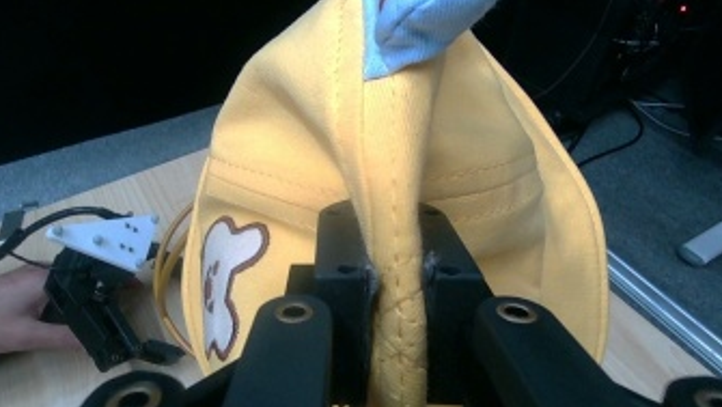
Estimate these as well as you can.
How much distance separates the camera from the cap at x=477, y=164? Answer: Roughly 12.1 cm from the viewpoint.
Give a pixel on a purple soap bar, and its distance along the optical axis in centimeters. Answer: The camera can't see the purple soap bar from here.
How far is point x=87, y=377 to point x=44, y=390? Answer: Best guess: 3.6 cm.
